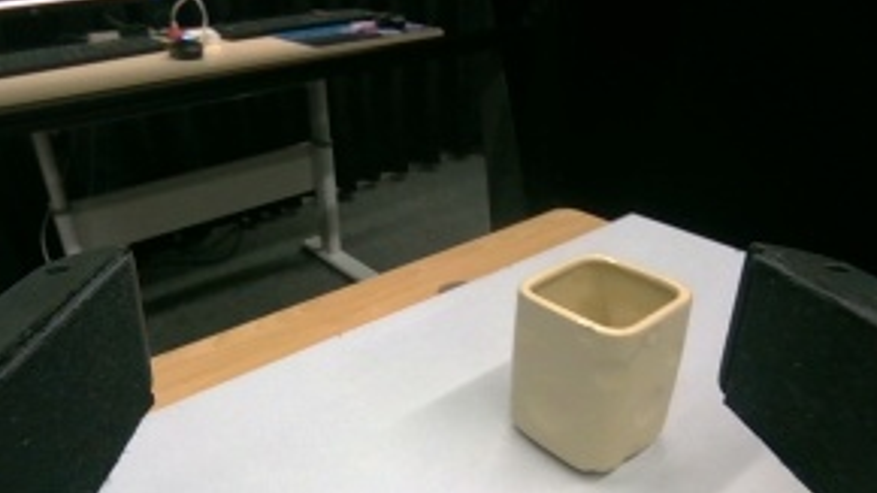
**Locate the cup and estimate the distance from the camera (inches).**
x=594, y=358, 14.2 inches

